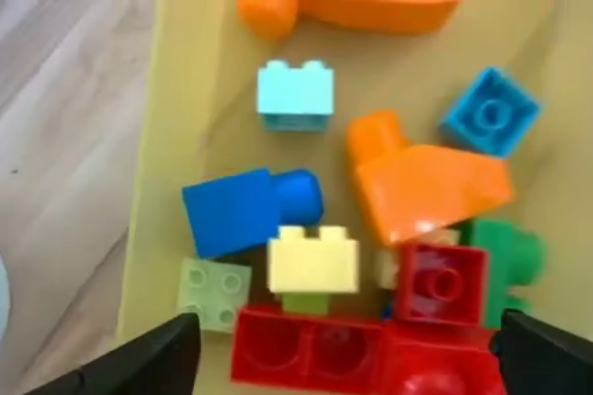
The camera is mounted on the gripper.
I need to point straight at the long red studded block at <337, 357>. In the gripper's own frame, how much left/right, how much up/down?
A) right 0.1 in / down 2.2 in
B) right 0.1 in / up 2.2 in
A
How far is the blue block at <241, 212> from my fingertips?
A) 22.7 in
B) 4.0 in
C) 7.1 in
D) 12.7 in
B
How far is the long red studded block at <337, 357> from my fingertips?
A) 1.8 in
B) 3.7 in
B
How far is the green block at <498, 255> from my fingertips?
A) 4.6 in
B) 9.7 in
A
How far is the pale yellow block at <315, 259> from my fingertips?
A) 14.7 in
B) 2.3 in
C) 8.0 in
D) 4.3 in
B
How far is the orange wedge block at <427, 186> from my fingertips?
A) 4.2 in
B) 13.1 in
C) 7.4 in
A
